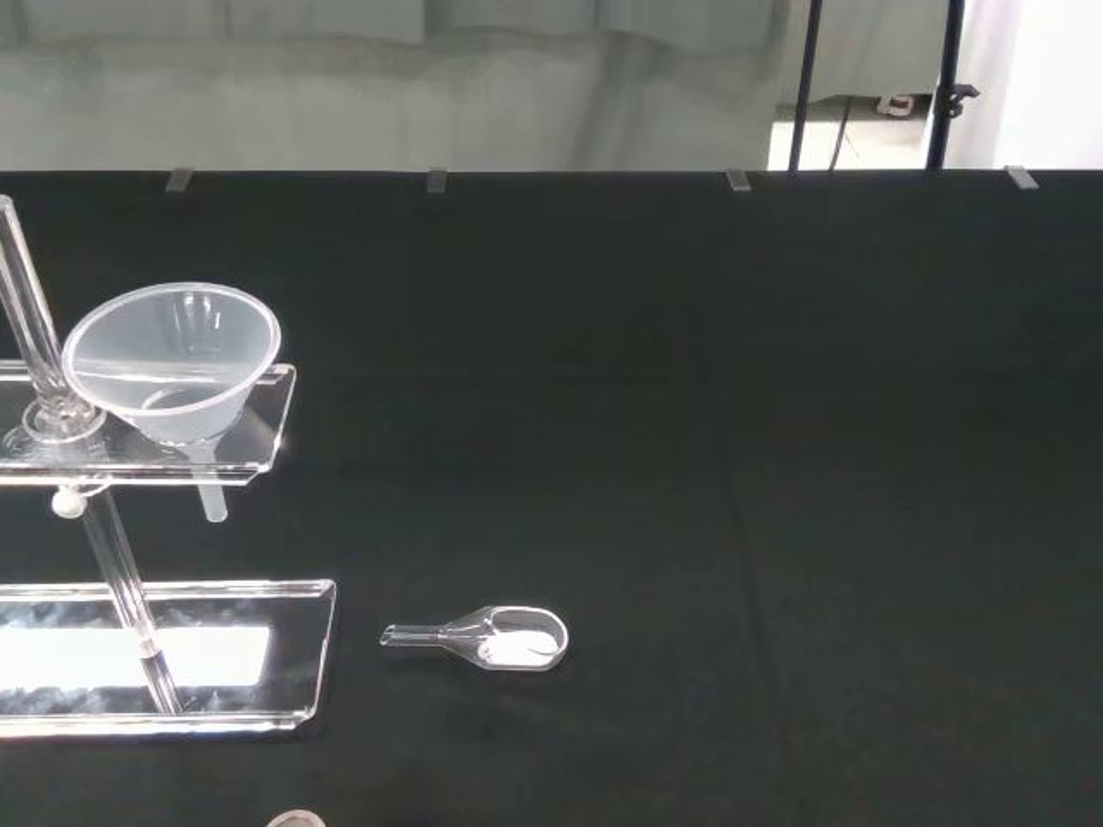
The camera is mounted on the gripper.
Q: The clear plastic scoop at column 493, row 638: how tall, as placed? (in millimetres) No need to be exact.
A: Roughly 20 mm
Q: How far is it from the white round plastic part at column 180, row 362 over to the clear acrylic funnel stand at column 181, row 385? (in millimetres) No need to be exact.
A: Roughly 13 mm
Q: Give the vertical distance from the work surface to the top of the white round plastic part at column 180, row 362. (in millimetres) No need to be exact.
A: Roughly 218 mm
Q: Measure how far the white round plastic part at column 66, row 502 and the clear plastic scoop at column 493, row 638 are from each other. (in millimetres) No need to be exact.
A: Roughly 239 mm
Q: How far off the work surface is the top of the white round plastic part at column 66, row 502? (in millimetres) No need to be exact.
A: Roughly 151 mm
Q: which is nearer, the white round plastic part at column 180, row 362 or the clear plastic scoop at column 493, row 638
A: The white round plastic part
